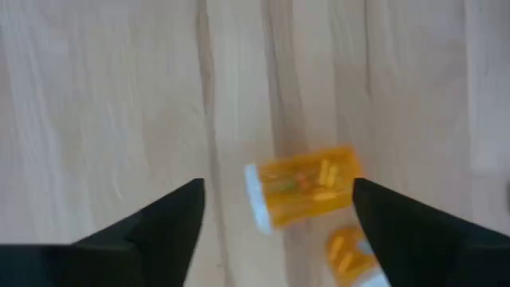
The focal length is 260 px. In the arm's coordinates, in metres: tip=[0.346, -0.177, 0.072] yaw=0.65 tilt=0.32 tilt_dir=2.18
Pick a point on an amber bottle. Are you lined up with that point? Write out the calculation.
Amber bottle: at (303, 187)
Spot straight below the gripper: (270, 170)
Error right in the picture ~ 0.021 m
Error up in the picture ~ -0.011 m
Picture right, in the arm's axes = (cos(yaw), sin(yaw)) = (cos(0.65), sin(0.65)) = (0.796, 0.605)
Picture up, in the arm's axes = (-sin(yaw), cos(yaw)) = (-0.605, 0.796)
Move = error right * picture right + error up * picture up = 0.021 * (0.796, 0.605) + (-0.011) * (-0.605, 0.796) = (0.023, 0.004) m
Goal = tip + move = (0.346, -0.177) + (0.023, 0.004) = (0.369, -0.173) m
Length of the move = sqrt(0.023**2 + 0.004**2) = 0.023 m
Lined up (within 0.02 m)? 0.023 >= 0.02, so no
